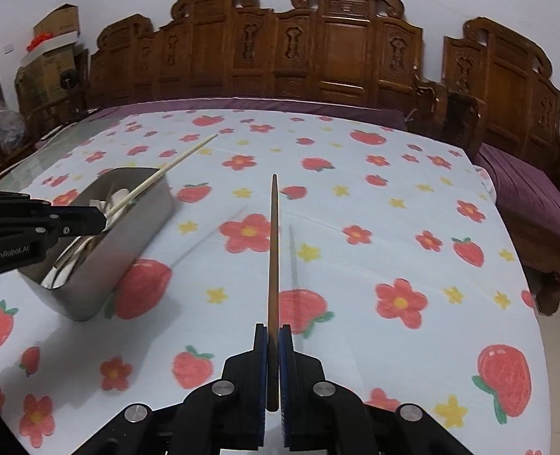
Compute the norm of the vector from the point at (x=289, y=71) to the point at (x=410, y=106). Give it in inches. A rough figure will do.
23 in.
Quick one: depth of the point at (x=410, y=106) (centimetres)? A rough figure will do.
108 cm.
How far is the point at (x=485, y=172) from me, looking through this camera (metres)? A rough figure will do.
0.62 m.
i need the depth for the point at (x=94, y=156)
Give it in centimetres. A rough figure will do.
55 cm.
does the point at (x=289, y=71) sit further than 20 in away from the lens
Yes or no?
Yes.
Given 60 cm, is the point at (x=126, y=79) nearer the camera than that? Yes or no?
No.
